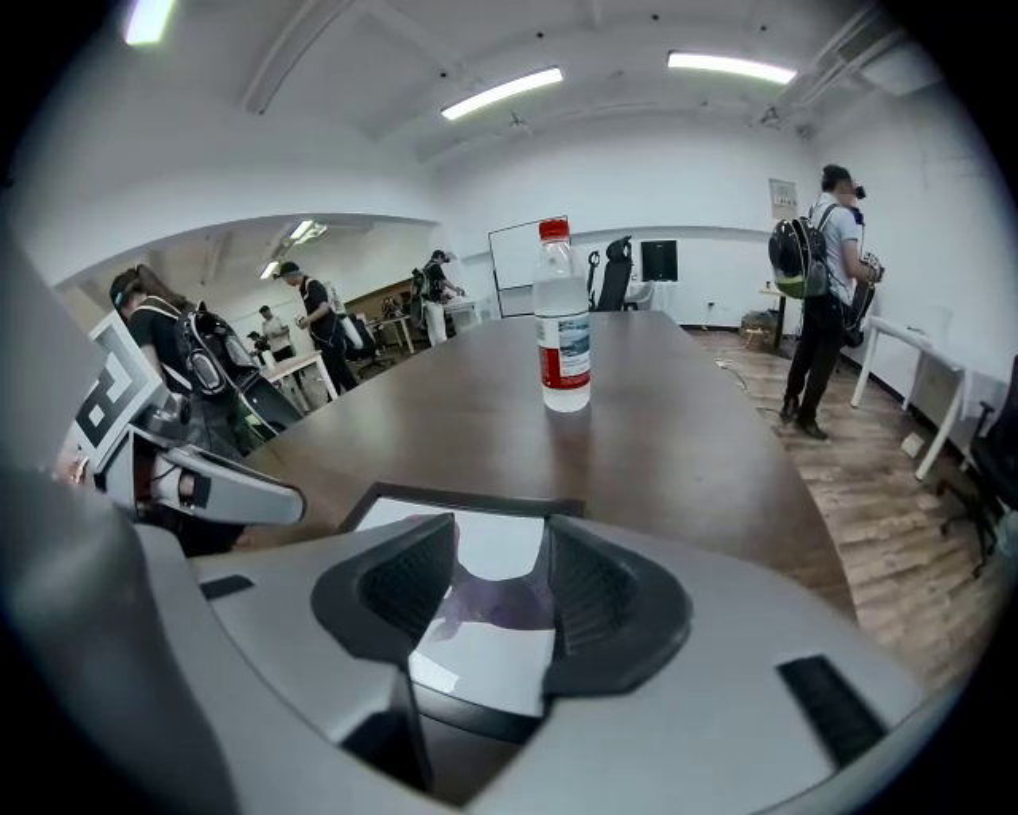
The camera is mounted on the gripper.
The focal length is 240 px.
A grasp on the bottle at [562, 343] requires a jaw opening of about 6 centimeters.
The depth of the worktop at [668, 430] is 24 centimeters.
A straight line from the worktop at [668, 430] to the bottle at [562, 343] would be 16 centimeters long.
